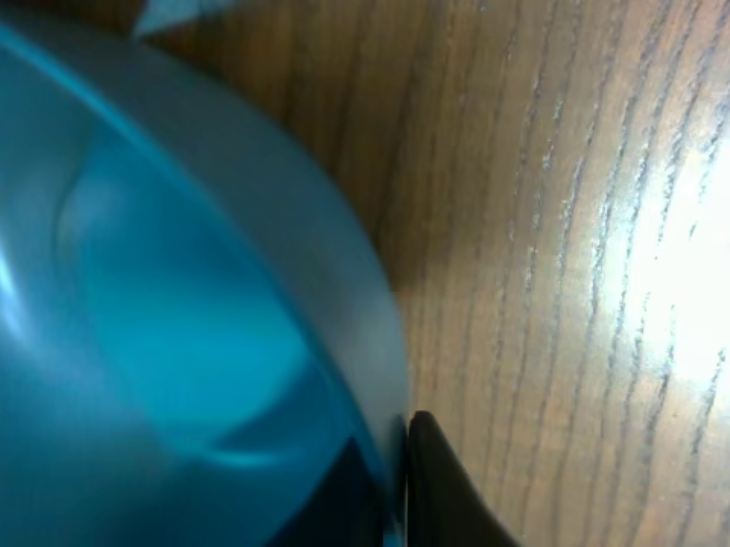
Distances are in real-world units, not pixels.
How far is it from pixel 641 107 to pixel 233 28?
0.09 meters

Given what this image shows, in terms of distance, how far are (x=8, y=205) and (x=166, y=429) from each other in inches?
3.02

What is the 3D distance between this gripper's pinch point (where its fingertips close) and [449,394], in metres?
0.04

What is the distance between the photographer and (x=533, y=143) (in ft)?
0.33

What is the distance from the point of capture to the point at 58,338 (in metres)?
0.15

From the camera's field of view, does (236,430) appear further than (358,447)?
Yes

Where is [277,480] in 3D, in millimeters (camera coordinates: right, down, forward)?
(-25, 59, 143)

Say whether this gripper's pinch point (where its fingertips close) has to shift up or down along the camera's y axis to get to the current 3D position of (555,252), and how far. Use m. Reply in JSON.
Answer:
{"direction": "up", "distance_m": 0.039}

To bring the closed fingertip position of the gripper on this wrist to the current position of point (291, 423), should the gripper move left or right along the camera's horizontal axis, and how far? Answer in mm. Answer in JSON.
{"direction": "left", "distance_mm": 26}

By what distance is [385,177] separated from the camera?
0.11 metres

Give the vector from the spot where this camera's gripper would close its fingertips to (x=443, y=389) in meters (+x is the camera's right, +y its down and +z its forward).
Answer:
(0.016, -0.003, 0.040)

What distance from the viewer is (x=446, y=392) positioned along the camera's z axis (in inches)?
5.30

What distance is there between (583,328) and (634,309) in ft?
0.04

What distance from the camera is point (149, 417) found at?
15.6cm

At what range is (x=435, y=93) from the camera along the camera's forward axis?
10.3 cm

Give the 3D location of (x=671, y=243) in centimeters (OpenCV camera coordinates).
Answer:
(6.5, -0.6, 10.1)

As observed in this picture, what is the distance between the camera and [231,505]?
14.6cm

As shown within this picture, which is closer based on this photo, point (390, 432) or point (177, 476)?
point (390, 432)

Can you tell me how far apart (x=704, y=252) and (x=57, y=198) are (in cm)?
15.8

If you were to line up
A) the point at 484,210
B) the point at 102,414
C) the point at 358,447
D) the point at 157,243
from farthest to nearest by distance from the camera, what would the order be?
1. the point at 102,414
2. the point at 157,243
3. the point at 484,210
4. the point at 358,447

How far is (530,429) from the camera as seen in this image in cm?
13.1

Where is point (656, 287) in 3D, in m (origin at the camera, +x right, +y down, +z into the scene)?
(0.065, 0.003, 0.105)

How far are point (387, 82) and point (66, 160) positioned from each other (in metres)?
0.09

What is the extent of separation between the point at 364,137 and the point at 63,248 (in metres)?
0.09

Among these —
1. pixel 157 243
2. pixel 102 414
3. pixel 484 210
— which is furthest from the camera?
pixel 102 414

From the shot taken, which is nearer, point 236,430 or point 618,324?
point 618,324

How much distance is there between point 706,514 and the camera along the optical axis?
126mm
